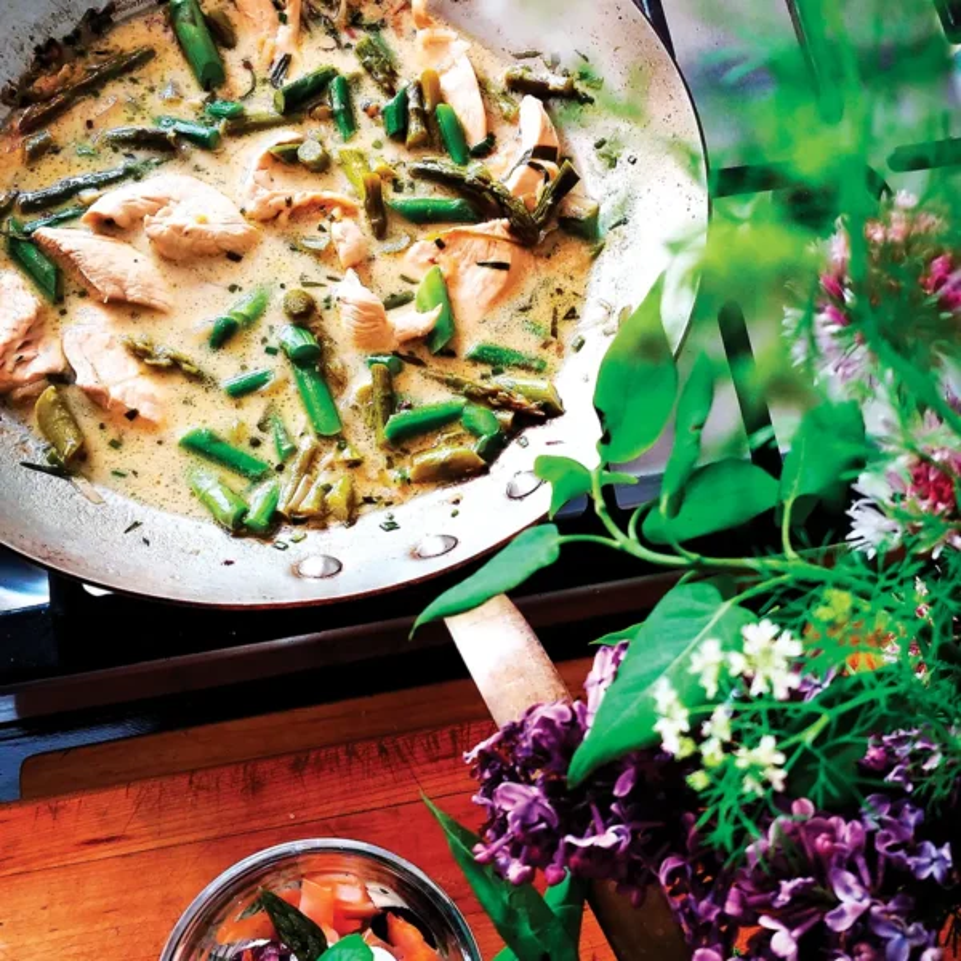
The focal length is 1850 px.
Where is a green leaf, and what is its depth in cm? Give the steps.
Location: (652, 665)
Edge pixels: (572, 785), (718, 591)
Apparent size = √((718 - 572)² + (785 - 591)²) = 243 px
Physical size ≈ 7.7 cm
Depth = focal length · physical size / apparent size = 1850 · 7.7 / 243 = 58.6 cm
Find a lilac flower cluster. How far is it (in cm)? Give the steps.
Location: (579, 814)
Edge pixels: (486, 740), (662, 859)
Apparent size = √((662 - 486)² + (859 - 740)²) = 212 px
Physical size ≈ 6.9 cm
Depth = focal length · physical size / apparent size = 1850 · 6.9 / 212 = 60.2 cm
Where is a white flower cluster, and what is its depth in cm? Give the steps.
Location: (716, 731)
Edge pixels: (697, 790), (767, 620)
Apparent size = √((767 - 697)² + (790 - 620)²) = 184 px
Physical size ≈ 5.6 cm
Depth = focal length · physical size / apparent size = 1850 · 5.6 / 184 = 56.3 cm
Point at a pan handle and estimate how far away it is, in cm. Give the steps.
Location: (534, 684)
Edge pixels: (479, 607), (659, 960)
Apparent size = √((659 - 479)² + (960 - 607)²) = 396 px
Physical size ≈ 14.0 cm
Depth = focal length · physical size / apparent size = 1850 · 14.0 / 396 = 65.4 cm
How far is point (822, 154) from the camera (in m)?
0.581
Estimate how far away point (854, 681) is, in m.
0.591
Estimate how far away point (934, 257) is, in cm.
58.3
